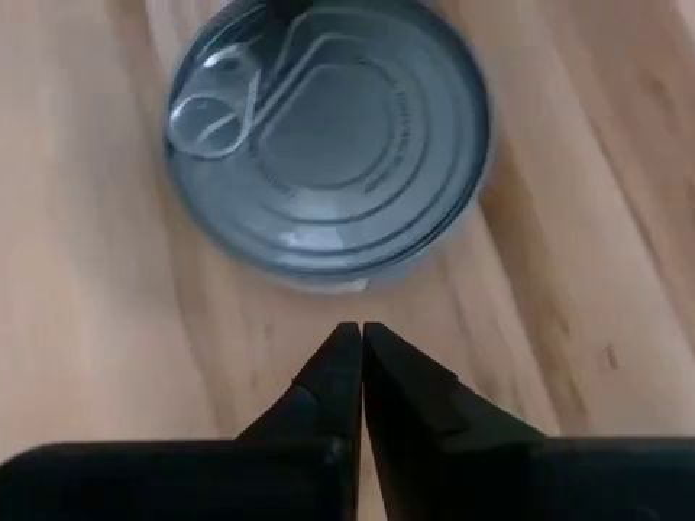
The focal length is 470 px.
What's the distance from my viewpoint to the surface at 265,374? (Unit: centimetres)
14.0 centimetres
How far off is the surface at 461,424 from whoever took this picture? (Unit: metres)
0.062 metres
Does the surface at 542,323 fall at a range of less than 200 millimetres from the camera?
yes
